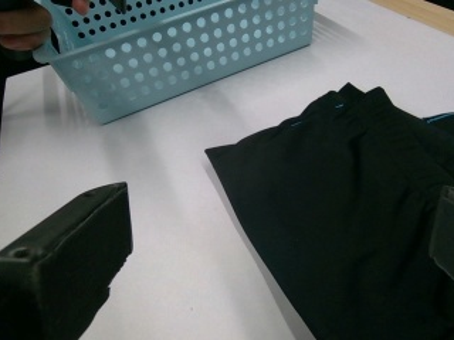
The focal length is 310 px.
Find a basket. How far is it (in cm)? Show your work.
Location: (138, 55)
Endpoints: (40, 61), (264, 61)
Span in the image = 264 - 40 = 224 px
Physical span ≈ 22.3 cm
Depth = focal length * physical span / span in the image = 310 * 22.3 / 224 = 30.9 cm
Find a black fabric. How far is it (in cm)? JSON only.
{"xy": [334, 180], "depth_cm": 22.1}
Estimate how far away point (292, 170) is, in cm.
23.4
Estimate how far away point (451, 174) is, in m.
0.203
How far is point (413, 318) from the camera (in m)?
0.146
